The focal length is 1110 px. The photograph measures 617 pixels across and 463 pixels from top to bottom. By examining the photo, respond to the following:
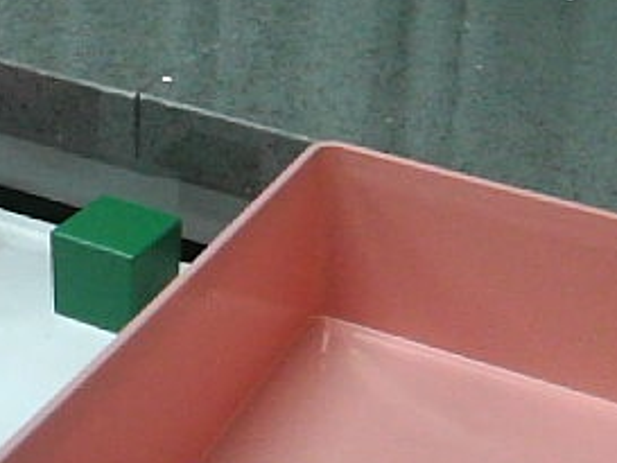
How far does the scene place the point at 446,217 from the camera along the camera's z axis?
1.787ft

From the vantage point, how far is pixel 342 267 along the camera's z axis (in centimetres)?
57.8

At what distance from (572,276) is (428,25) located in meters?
0.288

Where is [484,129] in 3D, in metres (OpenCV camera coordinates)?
(0.098, -0.056, 0.618)

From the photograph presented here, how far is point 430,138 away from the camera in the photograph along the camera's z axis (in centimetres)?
59.9

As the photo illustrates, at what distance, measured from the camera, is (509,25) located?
78.9 centimetres

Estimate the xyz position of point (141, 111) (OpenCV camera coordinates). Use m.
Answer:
(-0.089, -0.064, 0.602)

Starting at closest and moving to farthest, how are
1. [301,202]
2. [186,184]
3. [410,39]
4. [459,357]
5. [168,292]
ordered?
[168,292] < [301,202] < [459,357] < [186,184] < [410,39]

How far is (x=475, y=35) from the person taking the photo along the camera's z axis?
76.5cm

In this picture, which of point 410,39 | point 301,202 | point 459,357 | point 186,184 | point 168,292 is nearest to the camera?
point 168,292

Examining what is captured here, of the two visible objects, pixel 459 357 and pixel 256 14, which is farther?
pixel 256 14

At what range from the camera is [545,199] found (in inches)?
20.72

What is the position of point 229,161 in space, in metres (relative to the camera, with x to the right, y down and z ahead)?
(-0.042, -0.037, 0.597)

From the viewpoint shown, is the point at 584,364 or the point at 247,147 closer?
the point at 584,364

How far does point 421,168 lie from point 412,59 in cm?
18.1

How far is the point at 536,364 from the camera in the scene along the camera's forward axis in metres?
0.561

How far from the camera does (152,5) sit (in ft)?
2.403

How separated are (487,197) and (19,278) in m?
0.257

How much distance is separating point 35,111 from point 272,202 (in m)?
0.191

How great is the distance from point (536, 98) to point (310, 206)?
0.195 meters

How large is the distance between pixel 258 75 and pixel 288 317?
164mm

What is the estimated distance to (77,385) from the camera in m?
0.369
